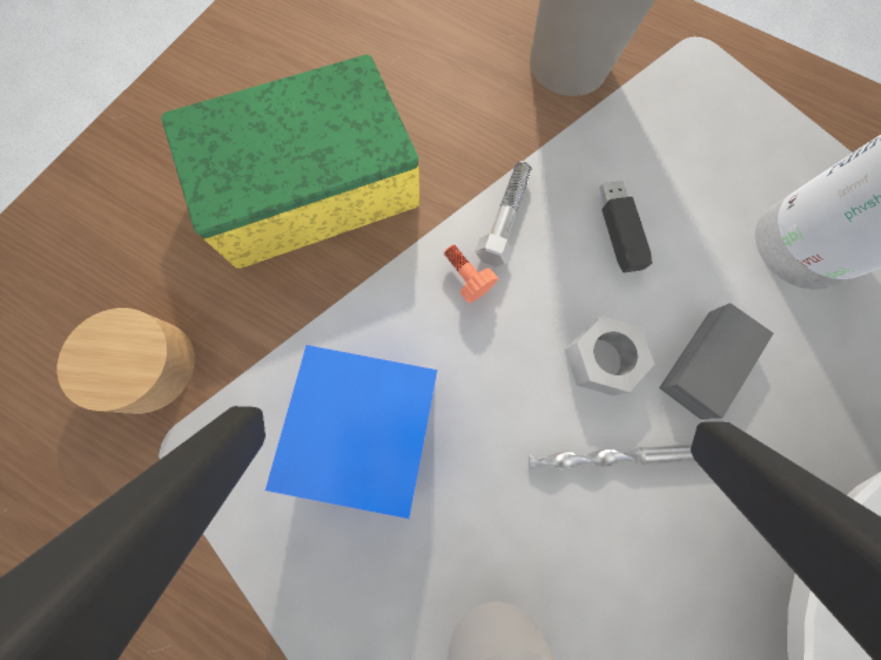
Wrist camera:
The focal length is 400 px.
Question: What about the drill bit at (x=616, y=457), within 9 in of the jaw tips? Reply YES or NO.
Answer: YES

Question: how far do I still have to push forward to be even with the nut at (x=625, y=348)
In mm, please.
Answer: 107 mm

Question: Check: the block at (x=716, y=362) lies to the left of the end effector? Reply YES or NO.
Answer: NO

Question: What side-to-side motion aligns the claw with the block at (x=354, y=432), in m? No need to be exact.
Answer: left: 0.04 m

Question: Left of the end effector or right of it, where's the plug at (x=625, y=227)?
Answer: right

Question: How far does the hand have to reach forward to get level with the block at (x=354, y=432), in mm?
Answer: 54 mm

